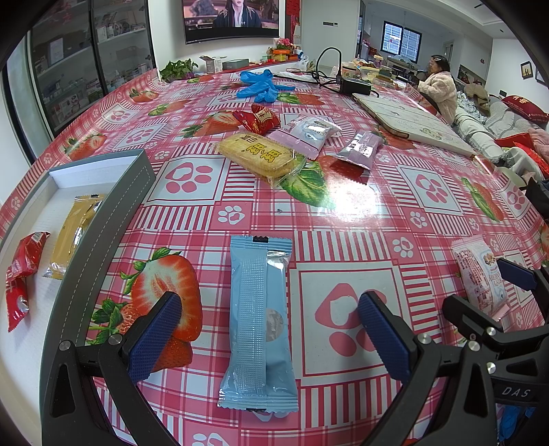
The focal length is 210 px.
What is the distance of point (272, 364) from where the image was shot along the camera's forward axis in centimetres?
8.1

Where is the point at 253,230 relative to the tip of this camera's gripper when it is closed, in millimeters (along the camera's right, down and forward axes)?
(-10, -37, 9)

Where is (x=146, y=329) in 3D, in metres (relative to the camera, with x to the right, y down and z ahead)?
(-0.051, 0.039, 0.070)

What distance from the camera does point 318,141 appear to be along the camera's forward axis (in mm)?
192

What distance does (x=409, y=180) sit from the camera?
0.179 meters

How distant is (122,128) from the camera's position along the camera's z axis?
28.1 centimetres

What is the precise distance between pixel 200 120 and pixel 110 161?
0.491ft

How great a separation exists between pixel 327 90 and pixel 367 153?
30.4cm

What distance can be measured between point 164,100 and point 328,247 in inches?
18.65

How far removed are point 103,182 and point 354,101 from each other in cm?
44.2

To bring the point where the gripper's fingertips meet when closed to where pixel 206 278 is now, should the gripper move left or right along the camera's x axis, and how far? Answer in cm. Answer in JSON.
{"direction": "left", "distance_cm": 3.7}

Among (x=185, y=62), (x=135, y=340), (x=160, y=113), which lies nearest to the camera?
(x=135, y=340)

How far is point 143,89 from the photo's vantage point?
38.4cm

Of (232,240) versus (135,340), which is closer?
(135,340)

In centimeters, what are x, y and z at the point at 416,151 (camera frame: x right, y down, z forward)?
(20.4, -11.5, 22.4)

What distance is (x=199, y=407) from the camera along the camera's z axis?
7.4cm

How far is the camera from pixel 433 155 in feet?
0.737

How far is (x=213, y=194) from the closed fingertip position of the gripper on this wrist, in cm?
8.6

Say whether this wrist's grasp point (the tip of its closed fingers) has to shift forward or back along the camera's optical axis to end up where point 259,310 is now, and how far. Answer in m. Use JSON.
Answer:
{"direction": "back", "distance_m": 0.035}

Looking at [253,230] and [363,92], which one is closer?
[253,230]

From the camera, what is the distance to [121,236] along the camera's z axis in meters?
0.134

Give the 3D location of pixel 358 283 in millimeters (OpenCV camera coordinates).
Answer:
(53, 29, 117)

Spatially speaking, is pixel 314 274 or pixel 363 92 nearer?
pixel 314 274

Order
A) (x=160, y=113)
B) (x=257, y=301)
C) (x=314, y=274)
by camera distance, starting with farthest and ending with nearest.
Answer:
1. (x=160, y=113)
2. (x=314, y=274)
3. (x=257, y=301)

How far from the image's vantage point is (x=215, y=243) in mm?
134

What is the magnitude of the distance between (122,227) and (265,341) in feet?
0.433

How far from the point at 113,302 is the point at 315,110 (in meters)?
0.340
